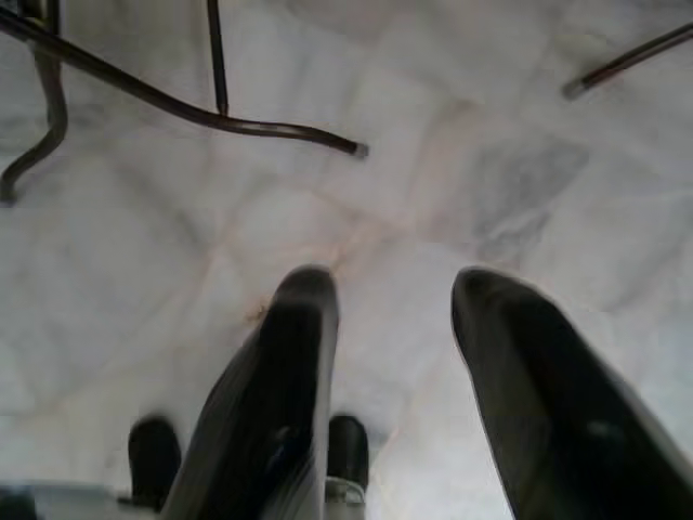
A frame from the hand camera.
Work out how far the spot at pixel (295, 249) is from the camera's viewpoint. 0.719m or so.
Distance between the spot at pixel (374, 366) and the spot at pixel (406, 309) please Around 0.102m, point to point.
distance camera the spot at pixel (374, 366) 0.669m.
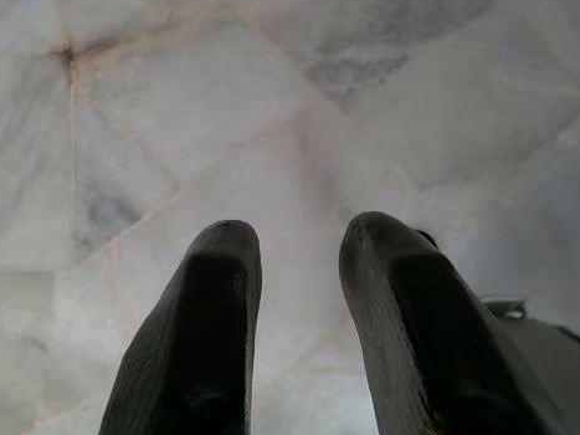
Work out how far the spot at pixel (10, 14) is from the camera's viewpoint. 0.748m or so.
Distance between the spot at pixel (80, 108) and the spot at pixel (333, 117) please Around 0.365m, point to point.
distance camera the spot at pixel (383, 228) 0.090m.
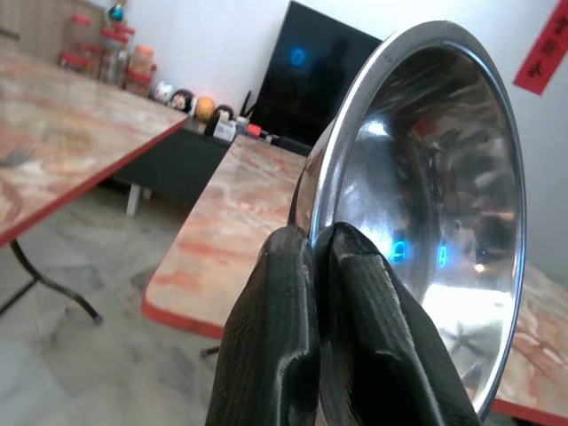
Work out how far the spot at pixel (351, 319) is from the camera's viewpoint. 0.065m or so.
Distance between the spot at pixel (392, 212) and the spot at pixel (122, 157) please Around 0.548m, point to point.
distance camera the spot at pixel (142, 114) 0.897m.
